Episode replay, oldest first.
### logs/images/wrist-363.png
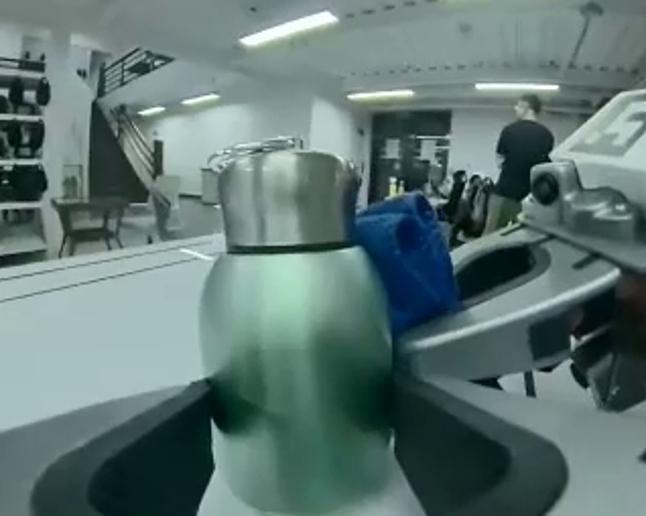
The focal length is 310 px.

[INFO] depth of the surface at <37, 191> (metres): 2.13
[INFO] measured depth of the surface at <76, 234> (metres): 2.20
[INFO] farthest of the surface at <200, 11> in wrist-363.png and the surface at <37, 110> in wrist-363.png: surface at <200, 11> in wrist-363.png
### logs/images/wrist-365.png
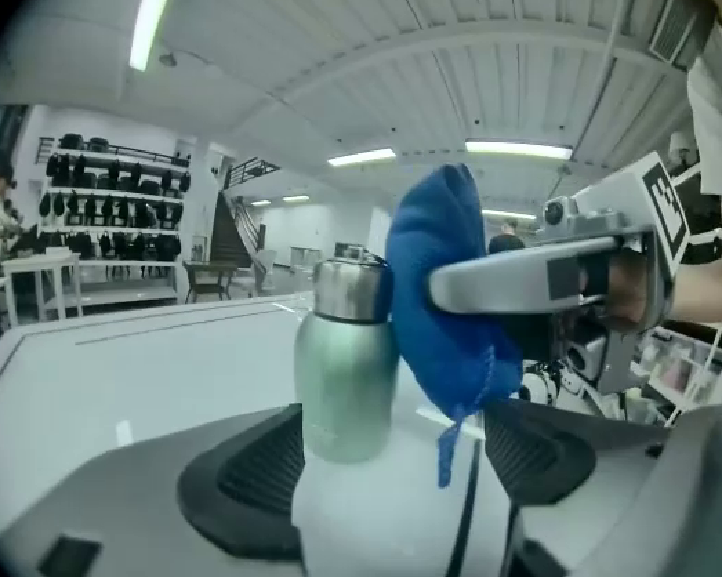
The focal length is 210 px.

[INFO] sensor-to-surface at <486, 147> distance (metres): 1.84
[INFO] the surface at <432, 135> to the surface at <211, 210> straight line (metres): 5.06
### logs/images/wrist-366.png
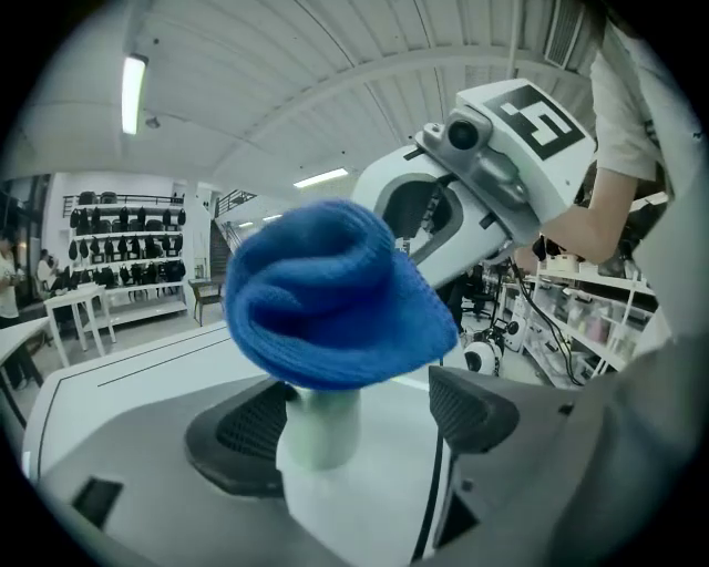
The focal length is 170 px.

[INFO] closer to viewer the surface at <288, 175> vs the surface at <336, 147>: surface at <336, 147>
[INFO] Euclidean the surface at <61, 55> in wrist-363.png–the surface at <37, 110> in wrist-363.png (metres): 0.83
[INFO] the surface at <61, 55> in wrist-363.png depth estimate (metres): 2.20
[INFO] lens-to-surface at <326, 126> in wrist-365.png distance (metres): 2.65
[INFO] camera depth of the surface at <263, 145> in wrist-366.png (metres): 1.97
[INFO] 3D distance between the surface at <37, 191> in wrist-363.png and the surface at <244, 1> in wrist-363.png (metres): 2.83
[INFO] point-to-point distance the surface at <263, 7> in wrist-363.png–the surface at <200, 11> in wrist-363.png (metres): 0.72
